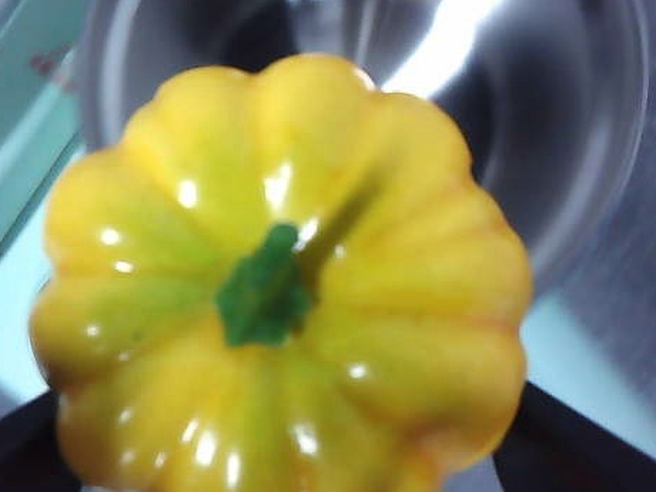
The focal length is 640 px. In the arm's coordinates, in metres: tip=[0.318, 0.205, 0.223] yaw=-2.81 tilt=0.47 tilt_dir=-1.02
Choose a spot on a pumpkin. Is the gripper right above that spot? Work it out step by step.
Pumpkin: at (280, 300)
Where the gripper would land: (294, 387)
Offset right in the picture ≈ 0.001 m
Offset up in the picture ≈ 0.018 m
Picture right, in the arm's axes = (cos(yaw), sin(yaw)) = (cos(-2.81), sin(-2.81)) = (-0.946, -0.326)
Picture up, in the arm's axes = (-sin(yaw), cos(yaw)) = (0.326, -0.946)
Move = offset right × picture right + offset up × picture up = 0.001 × (-0.946, -0.326) + 0.018 × (0.326, -0.946) = (0.005, -0.017) m
Target = tip + move = (0.318, 0.205) + (0.005, -0.017) = (0.323, 0.188) m
Length of the move = √(0.005² + (-0.017)²) = 0.018 m
Lined up (within 0.02 m)? 0.018 < 0.02, so yes
